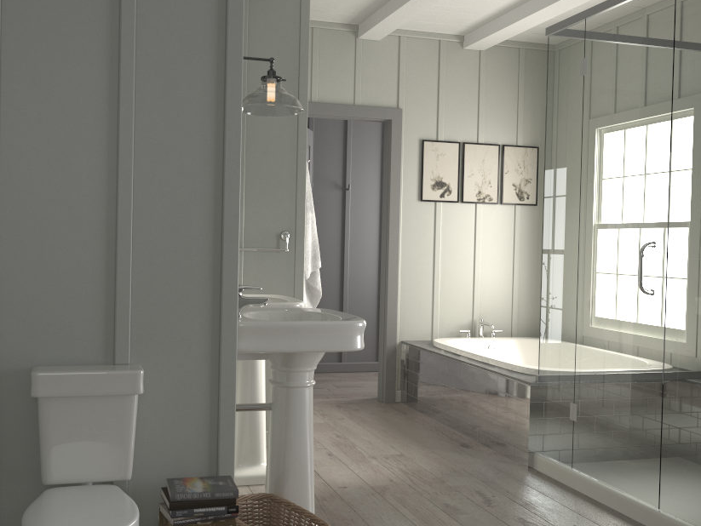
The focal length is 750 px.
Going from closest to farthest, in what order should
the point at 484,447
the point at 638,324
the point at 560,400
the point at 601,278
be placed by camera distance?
the point at 638,324
the point at 601,278
the point at 560,400
the point at 484,447

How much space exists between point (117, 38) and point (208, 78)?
305 millimetres

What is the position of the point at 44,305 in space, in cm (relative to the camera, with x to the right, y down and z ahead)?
(-94, 13, 225)

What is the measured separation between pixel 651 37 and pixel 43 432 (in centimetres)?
294

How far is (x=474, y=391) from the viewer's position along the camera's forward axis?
4692 millimetres

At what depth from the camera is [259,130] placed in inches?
168

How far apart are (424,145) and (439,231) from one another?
66cm

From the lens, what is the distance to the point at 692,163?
3.18 m

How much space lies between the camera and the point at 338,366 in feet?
22.7

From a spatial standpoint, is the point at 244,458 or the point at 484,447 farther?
the point at 484,447

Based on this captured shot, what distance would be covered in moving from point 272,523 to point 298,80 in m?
2.52

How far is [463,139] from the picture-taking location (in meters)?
5.84

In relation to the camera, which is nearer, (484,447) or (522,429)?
(522,429)

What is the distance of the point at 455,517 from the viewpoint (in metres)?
3.33

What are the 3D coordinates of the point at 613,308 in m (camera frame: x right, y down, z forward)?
(1.21, 0.21, 3.61)

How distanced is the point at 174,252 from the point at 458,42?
4.03 meters

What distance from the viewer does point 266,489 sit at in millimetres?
2964

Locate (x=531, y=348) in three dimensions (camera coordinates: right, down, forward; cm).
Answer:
(134, 64, 579)

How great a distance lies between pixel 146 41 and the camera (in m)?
2.33

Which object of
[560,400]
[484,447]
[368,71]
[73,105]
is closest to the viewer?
[73,105]

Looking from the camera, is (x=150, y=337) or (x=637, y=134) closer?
(x=150, y=337)

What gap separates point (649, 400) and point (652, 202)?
86cm

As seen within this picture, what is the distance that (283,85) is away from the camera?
4.29 metres
